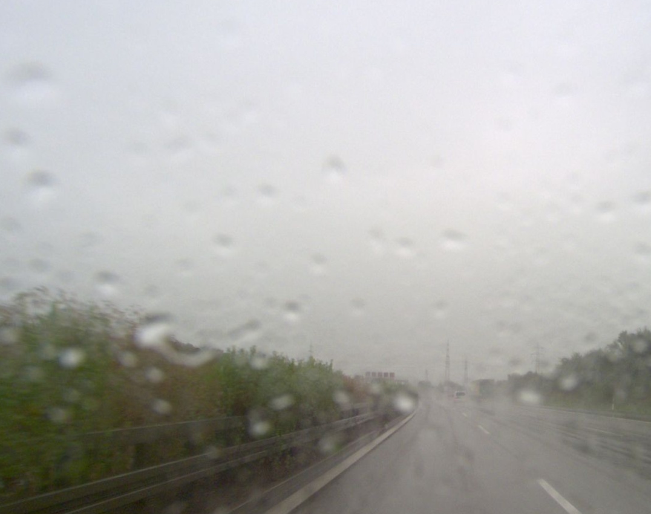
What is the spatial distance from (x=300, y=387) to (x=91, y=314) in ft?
20.7

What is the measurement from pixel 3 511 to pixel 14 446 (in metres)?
0.48

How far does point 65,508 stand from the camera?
4840 mm

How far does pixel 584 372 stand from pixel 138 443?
74.6 metres

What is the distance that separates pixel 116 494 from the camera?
18.9 feet

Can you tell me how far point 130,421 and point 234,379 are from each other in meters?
3.73

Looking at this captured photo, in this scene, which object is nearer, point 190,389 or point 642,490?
point 642,490

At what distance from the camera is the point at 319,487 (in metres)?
9.40

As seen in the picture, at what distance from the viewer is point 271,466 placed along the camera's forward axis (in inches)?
395

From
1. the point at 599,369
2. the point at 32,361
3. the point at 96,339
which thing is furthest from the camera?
the point at 599,369

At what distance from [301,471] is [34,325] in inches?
241

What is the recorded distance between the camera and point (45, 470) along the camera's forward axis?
14.9ft

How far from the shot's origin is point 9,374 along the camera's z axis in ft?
15.7

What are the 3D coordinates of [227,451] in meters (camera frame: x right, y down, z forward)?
(-1.38, 2.76, 8.49)

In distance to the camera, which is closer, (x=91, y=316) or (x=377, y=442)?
(x=91, y=316)

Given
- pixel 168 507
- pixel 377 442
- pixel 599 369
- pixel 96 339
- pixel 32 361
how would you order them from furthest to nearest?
pixel 599 369, pixel 377 442, pixel 168 507, pixel 96 339, pixel 32 361

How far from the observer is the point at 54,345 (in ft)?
18.4

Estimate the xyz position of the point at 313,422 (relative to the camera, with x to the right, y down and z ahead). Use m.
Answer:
(-0.25, 3.74, 13.35)

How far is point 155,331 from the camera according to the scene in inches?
323

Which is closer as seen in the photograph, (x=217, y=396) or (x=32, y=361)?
(x=32, y=361)

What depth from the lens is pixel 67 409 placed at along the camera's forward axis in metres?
5.25

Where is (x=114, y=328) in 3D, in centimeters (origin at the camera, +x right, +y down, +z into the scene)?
(-188, 70, 591)

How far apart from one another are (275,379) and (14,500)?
6.69 metres
